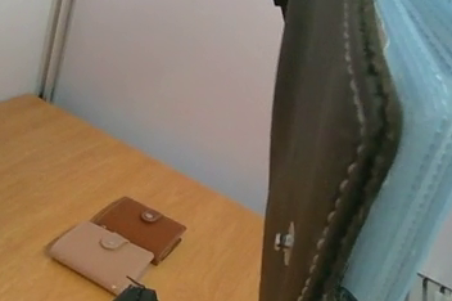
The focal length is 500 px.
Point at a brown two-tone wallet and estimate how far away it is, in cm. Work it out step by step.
Pixel: (147, 228)
Edges: (110, 204), (174, 248)
Apparent size = √((174 − 110)² + (248 − 204)²) = 78 px
Actual size ≈ 11.1 cm
Depth = focal length × actual size / apparent size = 500 × 11.1 / 78 = 71.2 cm
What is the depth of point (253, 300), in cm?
65.5
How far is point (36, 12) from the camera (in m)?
0.865
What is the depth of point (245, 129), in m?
0.854
